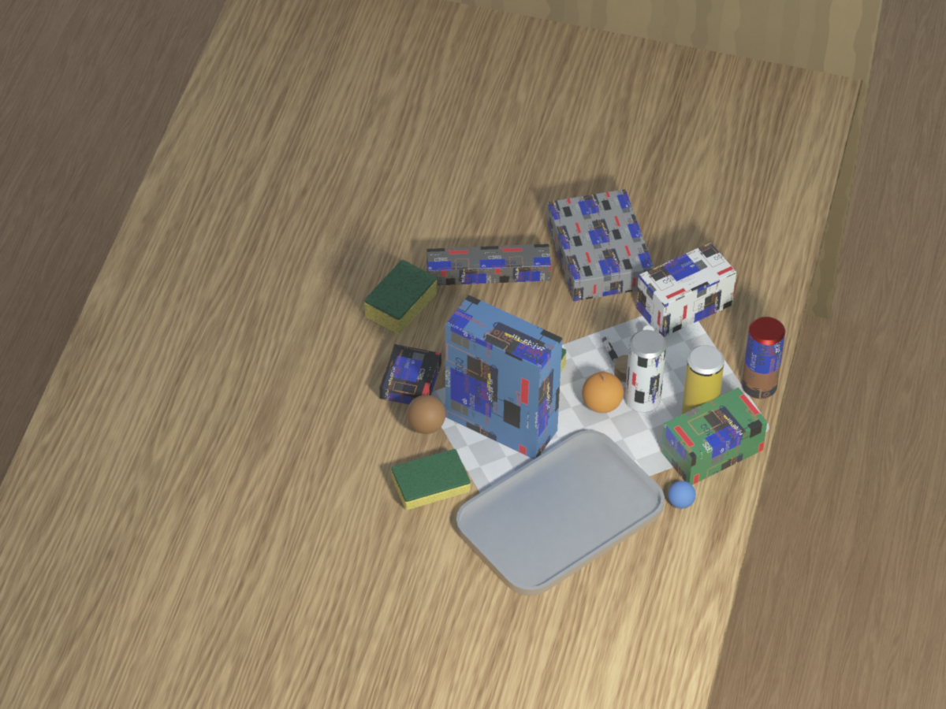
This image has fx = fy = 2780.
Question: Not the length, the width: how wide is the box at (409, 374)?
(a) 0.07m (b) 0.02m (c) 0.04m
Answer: a

